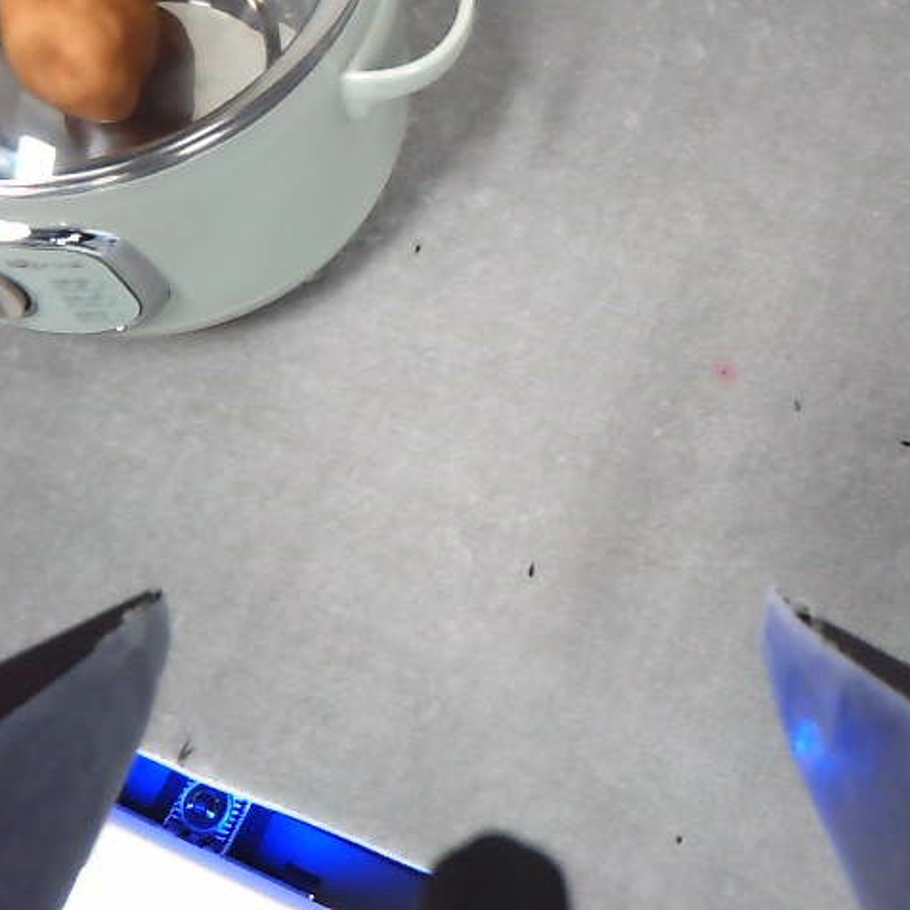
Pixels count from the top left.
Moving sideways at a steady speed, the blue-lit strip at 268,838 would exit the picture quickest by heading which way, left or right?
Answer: left
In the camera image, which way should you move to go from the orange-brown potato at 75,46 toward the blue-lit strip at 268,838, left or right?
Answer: right
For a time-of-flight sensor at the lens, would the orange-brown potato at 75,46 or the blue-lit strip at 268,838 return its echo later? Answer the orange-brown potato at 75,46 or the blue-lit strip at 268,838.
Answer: the orange-brown potato
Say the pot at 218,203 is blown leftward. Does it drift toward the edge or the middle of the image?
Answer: the edge
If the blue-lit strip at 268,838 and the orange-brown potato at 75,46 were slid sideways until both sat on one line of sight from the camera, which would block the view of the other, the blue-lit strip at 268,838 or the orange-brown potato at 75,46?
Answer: the blue-lit strip
